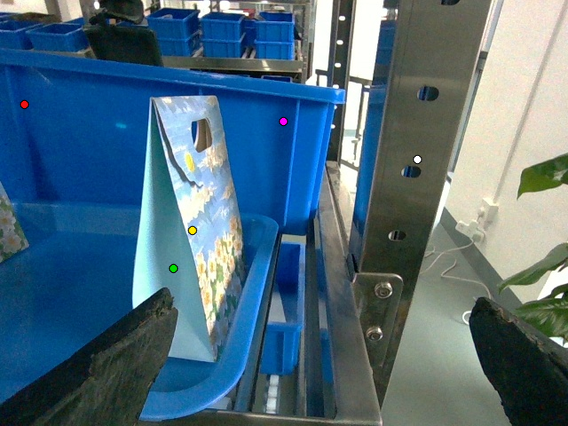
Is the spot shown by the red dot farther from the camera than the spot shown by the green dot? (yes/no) yes
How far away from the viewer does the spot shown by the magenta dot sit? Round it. 0.37m
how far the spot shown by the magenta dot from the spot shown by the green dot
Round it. 0.22m
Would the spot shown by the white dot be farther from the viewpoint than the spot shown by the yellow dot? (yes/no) yes
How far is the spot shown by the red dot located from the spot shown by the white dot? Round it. 0.38m
